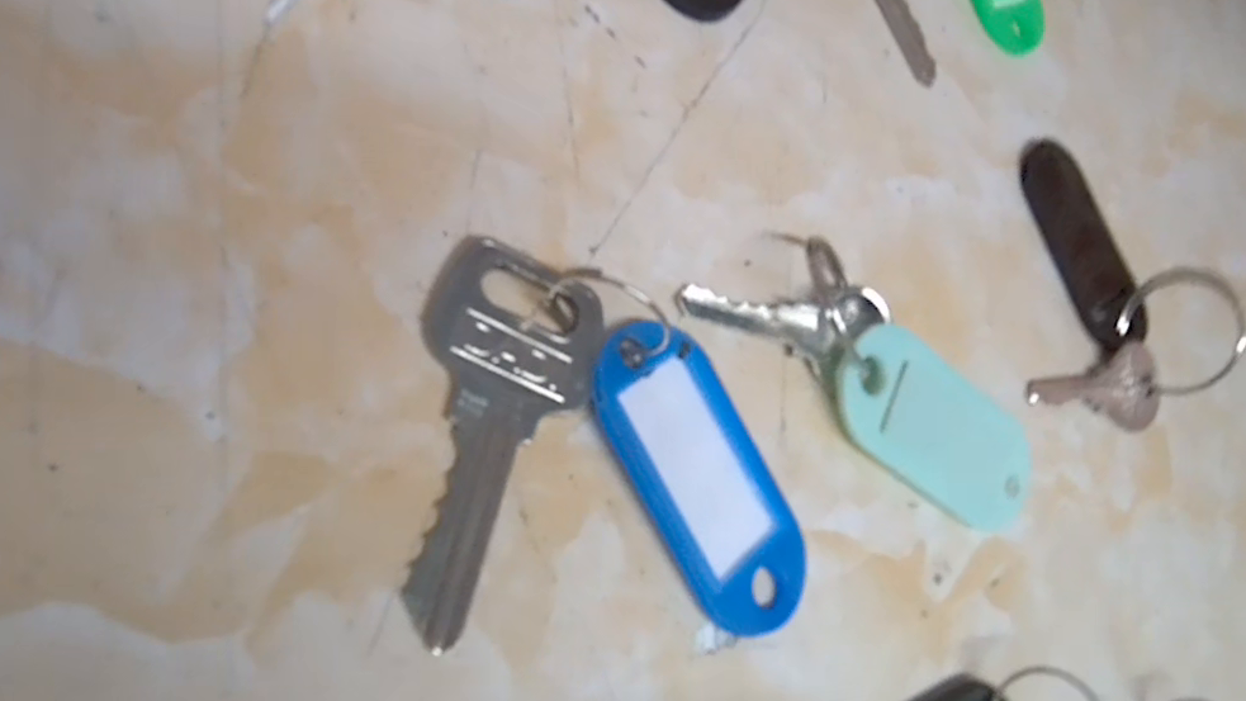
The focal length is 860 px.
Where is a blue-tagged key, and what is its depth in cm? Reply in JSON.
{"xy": [661, 406], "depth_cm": 12.6}
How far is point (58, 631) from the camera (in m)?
0.090
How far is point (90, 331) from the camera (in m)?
0.097
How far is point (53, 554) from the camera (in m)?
0.091
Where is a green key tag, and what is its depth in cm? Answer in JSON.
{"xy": [922, 422], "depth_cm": 15.8}
